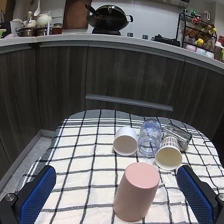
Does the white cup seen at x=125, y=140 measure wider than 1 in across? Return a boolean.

true

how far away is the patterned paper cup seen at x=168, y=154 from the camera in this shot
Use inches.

Measured from the camera, the patterned paper cup seen at x=168, y=154 is 14.3 in away.

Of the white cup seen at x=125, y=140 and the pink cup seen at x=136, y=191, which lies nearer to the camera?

Of the white cup seen at x=125, y=140 and the pink cup seen at x=136, y=191, the shallower in depth is the pink cup.

